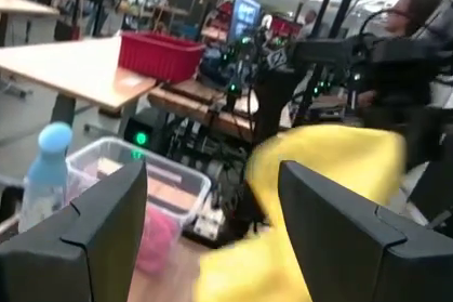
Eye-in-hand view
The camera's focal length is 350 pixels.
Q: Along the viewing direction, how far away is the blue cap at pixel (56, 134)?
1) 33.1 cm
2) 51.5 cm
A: 2) 51.5 cm
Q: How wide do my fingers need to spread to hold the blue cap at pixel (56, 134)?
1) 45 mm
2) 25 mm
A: 1) 45 mm
